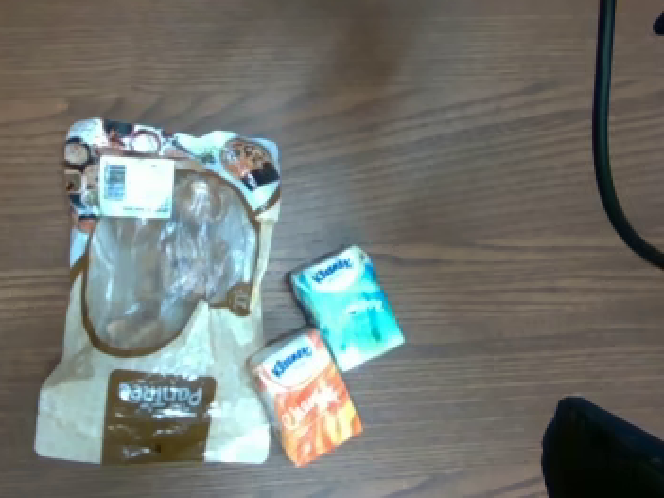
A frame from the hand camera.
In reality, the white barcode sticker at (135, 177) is 49 millimetres wide.
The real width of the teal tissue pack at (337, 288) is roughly 52 millimetres.
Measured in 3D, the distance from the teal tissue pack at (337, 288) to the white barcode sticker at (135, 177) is 154 millimetres.
